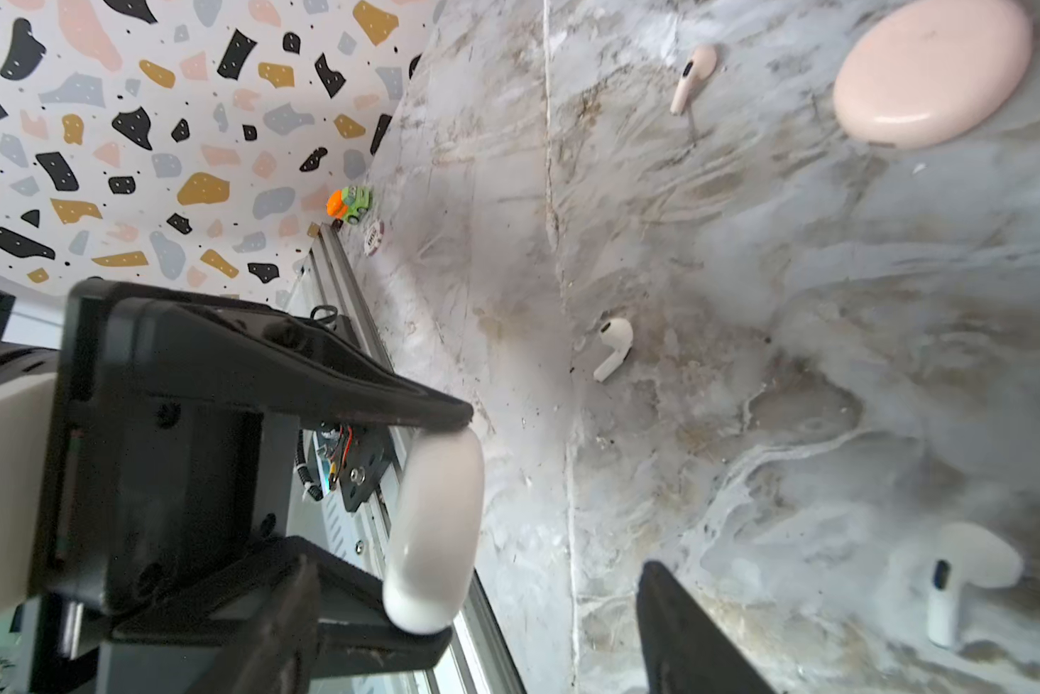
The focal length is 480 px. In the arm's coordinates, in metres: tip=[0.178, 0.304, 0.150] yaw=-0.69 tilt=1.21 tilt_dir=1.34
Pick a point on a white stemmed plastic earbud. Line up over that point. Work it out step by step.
White stemmed plastic earbud: pixel (977, 558)
Spot straight below the gripper: (757, 595)
Error right in the image ≈ 0.062 m
Error up in the image ≈ 0.006 m
Image right, in the arm's axes = (cos(yaw), sin(yaw)) = (cos(-0.69), sin(-0.69)) = (0.771, -0.637)
Image up, in the arm's axes = (-sin(yaw), cos(yaw)) = (0.637, 0.771)
Move = error right × image right + error up × image up = 0.062 × (0.771, -0.637) + 0.006 × (0.637, 0.771) = (0.052, -0.035) m
Target = tip + move = (0.178, 0.304) + (0.052, -0.035) = (0.230, 0.269) m
Distance to move = √(0.052² + (-0.035)²) = 0.063 m
Lined up already (within 0.02 m)? 0.063 ≥ 0.02, so no
